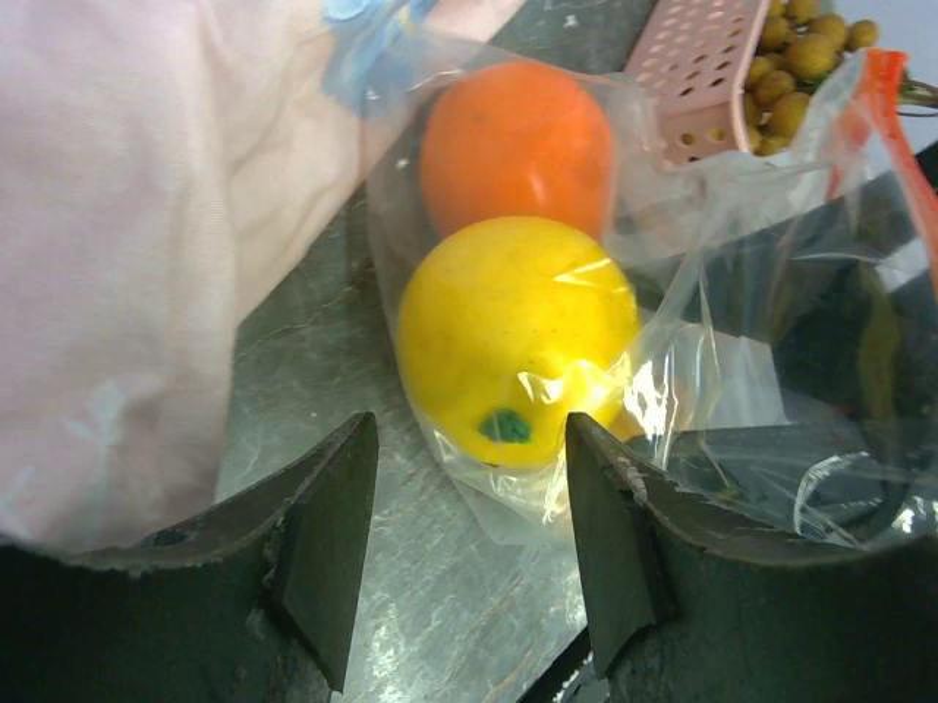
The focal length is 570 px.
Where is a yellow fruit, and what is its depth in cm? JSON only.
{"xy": [519, 314], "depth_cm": 15.2}
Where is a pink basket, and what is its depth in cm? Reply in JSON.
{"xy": [695, 50], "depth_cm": 31.3}
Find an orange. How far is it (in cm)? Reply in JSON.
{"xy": [519, 142], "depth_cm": 19.2}
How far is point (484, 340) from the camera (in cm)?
15.3
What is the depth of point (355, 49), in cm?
17.1
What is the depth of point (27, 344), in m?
0.073
